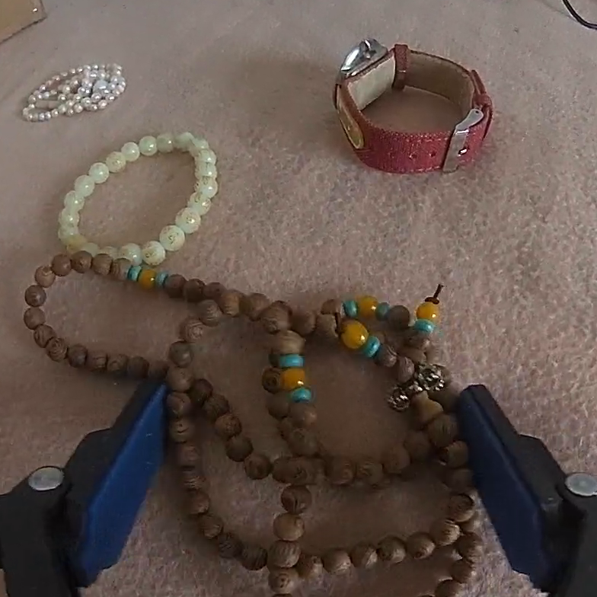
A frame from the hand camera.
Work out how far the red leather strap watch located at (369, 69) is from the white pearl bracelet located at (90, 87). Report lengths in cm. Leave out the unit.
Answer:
13.0
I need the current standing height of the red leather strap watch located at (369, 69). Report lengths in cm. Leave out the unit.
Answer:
2.0
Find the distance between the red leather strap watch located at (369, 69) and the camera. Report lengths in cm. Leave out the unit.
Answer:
16.4
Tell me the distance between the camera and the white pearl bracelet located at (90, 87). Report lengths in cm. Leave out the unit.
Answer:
19.4
